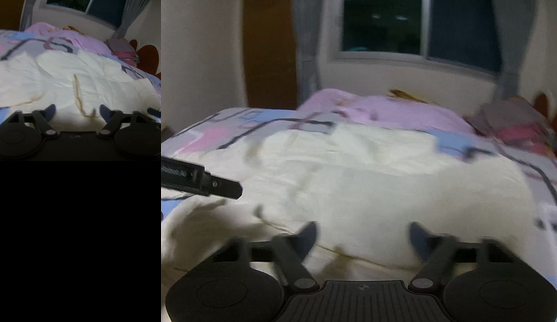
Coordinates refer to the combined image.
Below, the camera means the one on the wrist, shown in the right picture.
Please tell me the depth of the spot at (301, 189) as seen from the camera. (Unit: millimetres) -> Approx. 271 millimetres.
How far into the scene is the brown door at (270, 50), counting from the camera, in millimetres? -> Approx. 1890 millimetres.
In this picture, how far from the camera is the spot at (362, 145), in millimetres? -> Approx. 354 millimetres.
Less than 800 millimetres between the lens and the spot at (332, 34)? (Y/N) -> N.
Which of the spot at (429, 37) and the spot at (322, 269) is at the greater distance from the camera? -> The spot at (429, 37).
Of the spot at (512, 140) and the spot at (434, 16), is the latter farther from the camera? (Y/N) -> Y.
